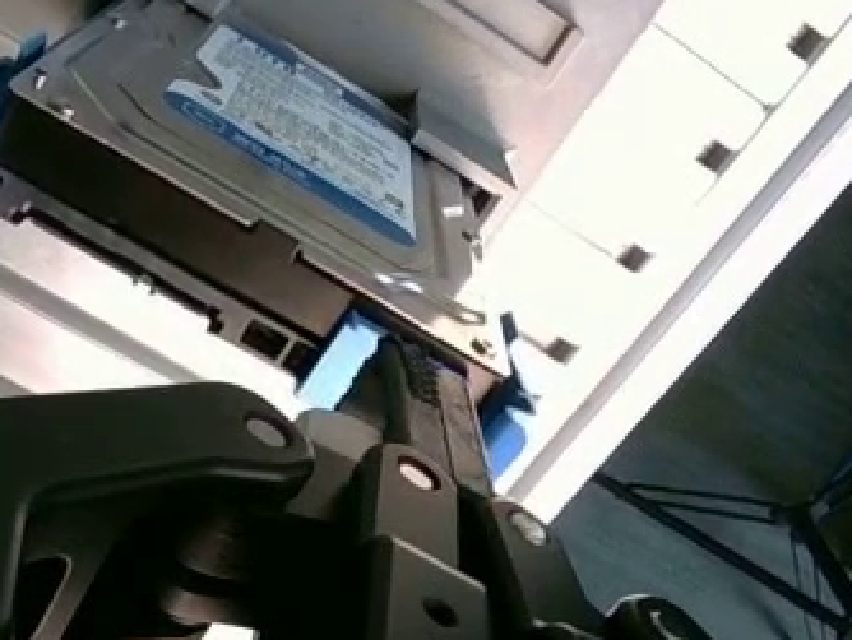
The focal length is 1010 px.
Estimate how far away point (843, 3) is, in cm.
29.0
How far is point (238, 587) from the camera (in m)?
0.112
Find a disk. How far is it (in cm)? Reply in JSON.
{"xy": [266, 133], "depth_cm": 21.1}
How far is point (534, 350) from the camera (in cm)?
35.4
